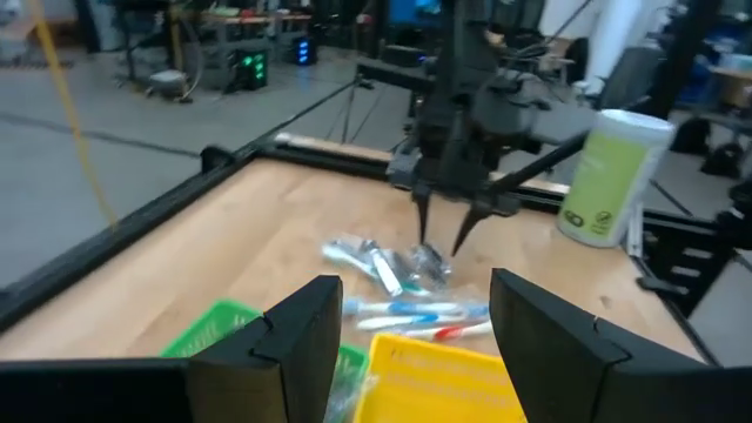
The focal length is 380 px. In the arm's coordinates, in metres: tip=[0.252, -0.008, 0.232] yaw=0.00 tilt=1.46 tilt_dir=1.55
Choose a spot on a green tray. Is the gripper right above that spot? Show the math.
Green tray: at (228, 315)
Going straight down, the gripper lands: below the image
Gap right in the image: about -0.124 m
Gap up in the image: about 0.184 m
Image right, in the arm's axes = (cos(yaw), sin(yaw)) = (cos(0.00), sin(0.00)) = (1.000, 0.000)
Image up, in the arm's axes = (-sin(yaw), cos(yaw)) = (0.000, 1.000)
Move = gap right * image right + gap up * image up = -0.124 * (1.000, 0.000) + 0.184 * (0.000, 1.000) = (-0.124, 0.184) m
New position = tip + move = (0.252, -0.008) + (-0.124, 0.184) = (0.128, 0.176) m
Length of the move = sqrt((-0.124)^2 + 0.184^2) = 0.222 m
Lined up (within 0.02 m)? 0.222 >= 0.02, so no
